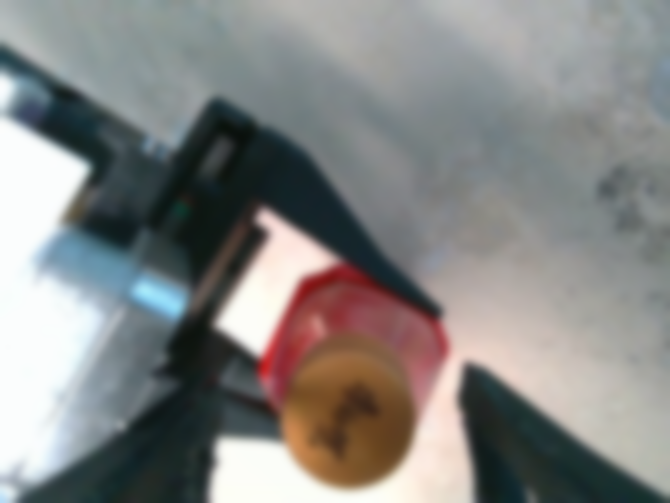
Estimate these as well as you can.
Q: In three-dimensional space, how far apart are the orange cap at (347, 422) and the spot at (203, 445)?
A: 3.0 cm
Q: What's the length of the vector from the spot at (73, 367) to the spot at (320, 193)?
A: 8.2 cm
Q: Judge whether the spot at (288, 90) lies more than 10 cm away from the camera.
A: yes
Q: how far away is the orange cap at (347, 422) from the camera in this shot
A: 8.5 cm
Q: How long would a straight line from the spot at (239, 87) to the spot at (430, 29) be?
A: 16.0 cm
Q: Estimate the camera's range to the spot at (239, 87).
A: 33.5 cm
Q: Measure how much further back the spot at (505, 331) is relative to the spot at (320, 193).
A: 17.0 cm
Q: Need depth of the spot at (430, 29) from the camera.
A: 32.3 cm
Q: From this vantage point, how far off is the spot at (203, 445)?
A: 8.5 cm
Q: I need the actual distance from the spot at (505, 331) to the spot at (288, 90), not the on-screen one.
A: 25.0 cm
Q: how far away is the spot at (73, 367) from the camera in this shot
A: 6.3 cm
